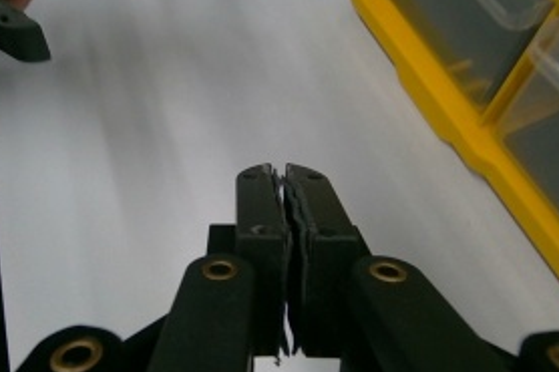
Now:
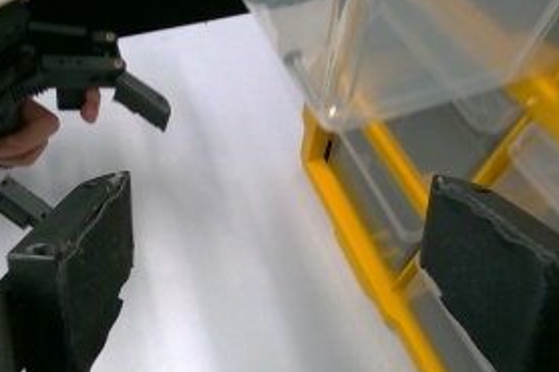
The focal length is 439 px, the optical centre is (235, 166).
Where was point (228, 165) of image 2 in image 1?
[259, 15]
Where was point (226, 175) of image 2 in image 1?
[257, 26]
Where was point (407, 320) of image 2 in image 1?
[503, 160]
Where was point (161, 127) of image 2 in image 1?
out of view
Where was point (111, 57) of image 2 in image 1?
out of view
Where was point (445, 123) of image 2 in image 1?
out of view
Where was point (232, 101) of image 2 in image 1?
out of view
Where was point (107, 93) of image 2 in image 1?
out of view
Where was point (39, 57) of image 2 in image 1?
out of view
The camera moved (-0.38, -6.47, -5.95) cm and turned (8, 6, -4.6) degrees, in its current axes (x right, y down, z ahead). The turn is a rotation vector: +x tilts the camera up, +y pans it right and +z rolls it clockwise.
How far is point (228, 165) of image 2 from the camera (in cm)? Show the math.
Match in image 1: (259, 15)
Lens distortion: small
Corrected for the turn = (259, 15) rotated by (-8, -6, 4.6) degrees = (222, 81)
Disparity in y = 81 − 165 = -84 px
Pixels from centre = 81 − 166 = -85 px
Depth = (focal length × move down − pixels from centre × move ahead) / disparity = (439 × (-6.47) − (-85) × (-5.95)) / (-84) = (-2840.33 − 505.75) / (-84) = -3346.08 / (-84) = 39.8 cm
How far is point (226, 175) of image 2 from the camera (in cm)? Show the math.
Match in image 1: (257, 26)
Lens distortion: small
Corrected for the turn = (257, 26) rotated by (-8, -6, 4.6) degrees = (219, 91)
Disparity in y = 91 − 175 = -84 px
Pixels from centre = 91 − 166 = -75 px
Depth = (focal length × move down − pixels from centre × move ahead) / disparity = (439 × (-6.47) − (-75) × (-5.95)) / (-84) = (-2840.33 − 446.25) / (-84) = -3286.58 / (-84) = 39.1 cm
